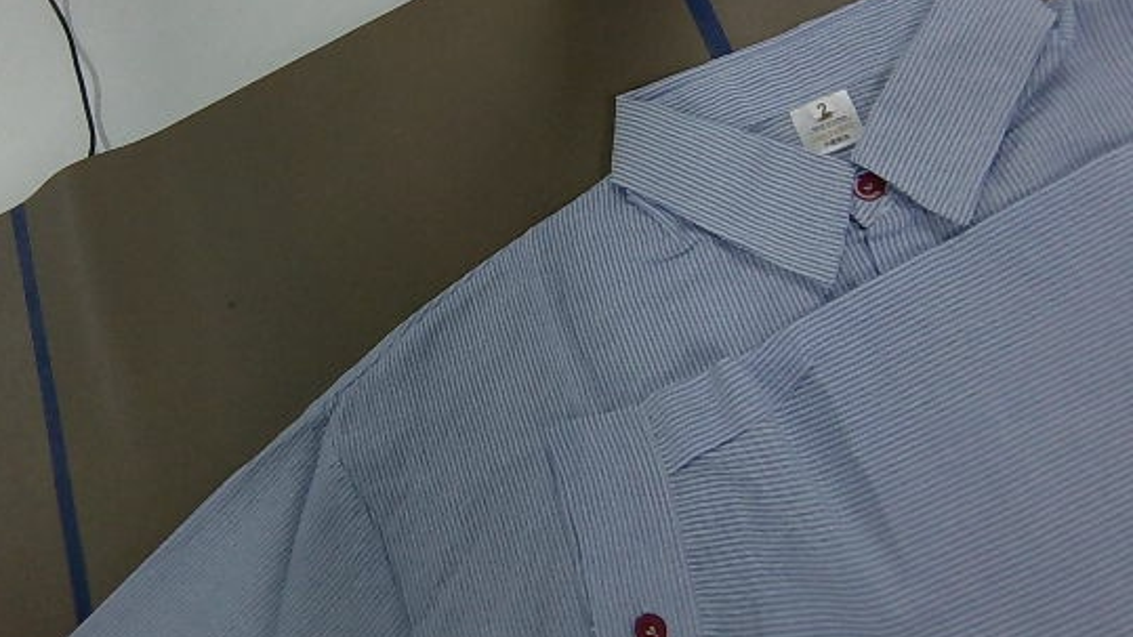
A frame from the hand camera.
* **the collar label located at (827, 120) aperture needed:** 1.0 inches
